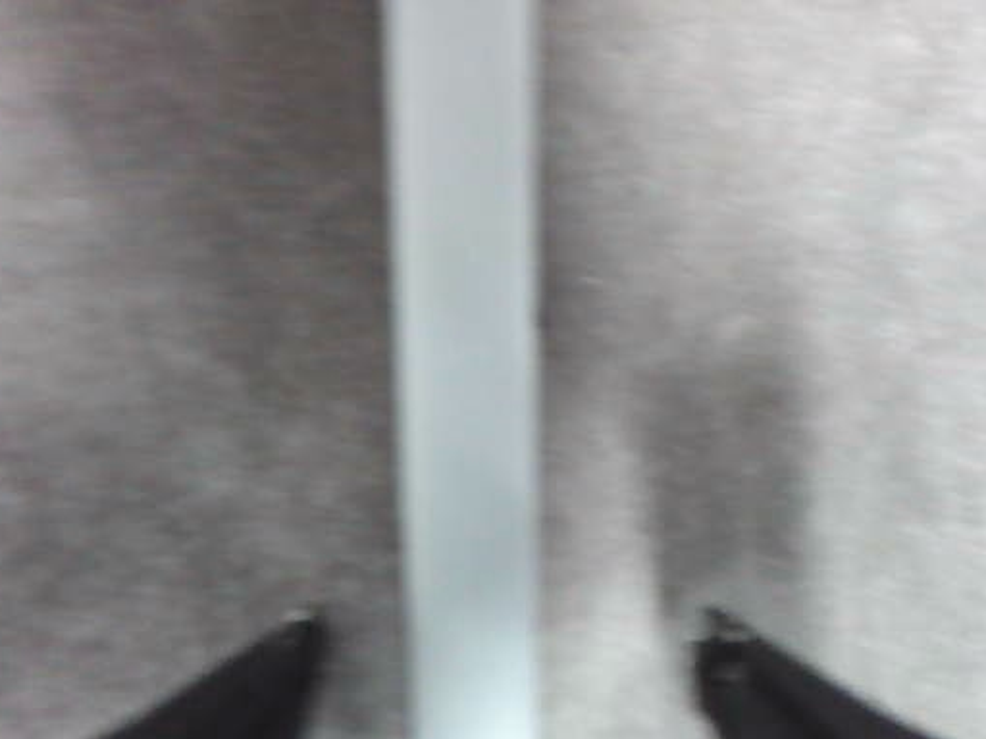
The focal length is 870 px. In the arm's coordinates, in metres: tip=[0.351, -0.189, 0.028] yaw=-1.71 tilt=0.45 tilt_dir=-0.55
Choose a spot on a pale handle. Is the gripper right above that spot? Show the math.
Pale handle: pixel (467, 464)
Spot straight below the gripper: (509, 666)
Gap right in the picture ≈ -0.006 m
Gap up in the picture ≈ 0.029 m
Picture right, in the arm's axes = (cos(yaw), sin(yaw)) = (cos(-1.71), sin(-1.71)) = (-0.139, -0.990)
Picture up, in the arm's axes = (-sin(yaw), cos(yaw)) = (0.990, -0.139)
Move = gap right × picture right + gap up × picture up = -0.006 × (-0.139, -0.990) + 0.029 × (0.990, -0.139) = (0.030, 0.002) m
New position = tip + move = (0.351, -0.189) + (0.030, 0.002) = (0.381, -0.187) m
Length of the move = √(0.030² + 0.002²) = 0.030 m
Lined up (within 0.02 m)? 0.030 ≥ 0.02, so no
